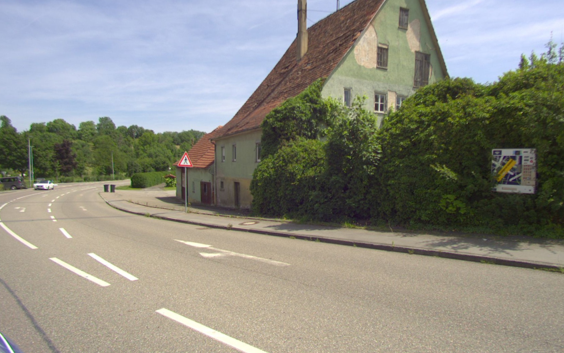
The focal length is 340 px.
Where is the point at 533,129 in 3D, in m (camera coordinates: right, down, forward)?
(5.61, -1.02, 7.62)

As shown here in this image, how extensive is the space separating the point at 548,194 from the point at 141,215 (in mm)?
16753

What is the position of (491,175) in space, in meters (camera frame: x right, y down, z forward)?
(5.28, -0.03, 8.61)

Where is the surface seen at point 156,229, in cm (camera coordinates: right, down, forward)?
(-468, 191, 1247)

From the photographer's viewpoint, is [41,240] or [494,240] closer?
[494,240]

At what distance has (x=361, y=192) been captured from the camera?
10.9m

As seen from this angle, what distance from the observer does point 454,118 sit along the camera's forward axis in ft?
29.8

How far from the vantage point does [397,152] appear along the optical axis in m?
10.1

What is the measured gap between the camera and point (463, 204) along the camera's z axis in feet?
28.6

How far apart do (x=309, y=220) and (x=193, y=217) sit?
6.46 meters

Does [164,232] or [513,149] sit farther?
[164,232]

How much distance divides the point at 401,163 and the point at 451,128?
1.59 m

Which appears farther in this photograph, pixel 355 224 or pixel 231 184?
pixel 231 184

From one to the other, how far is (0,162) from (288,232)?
3753 inches

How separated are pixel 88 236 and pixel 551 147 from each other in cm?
1270

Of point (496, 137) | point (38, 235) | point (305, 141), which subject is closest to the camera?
point (496, 137)

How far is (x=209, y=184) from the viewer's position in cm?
2646

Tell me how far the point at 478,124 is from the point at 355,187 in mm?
3675

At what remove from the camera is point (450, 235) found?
8.17 m

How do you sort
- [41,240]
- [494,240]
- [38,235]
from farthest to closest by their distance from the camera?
1. [38,235]
2. [41,240]
3. [494,240]

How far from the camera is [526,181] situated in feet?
25.9

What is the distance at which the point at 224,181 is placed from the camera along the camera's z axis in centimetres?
2394

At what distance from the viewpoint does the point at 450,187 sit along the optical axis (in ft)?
29.2
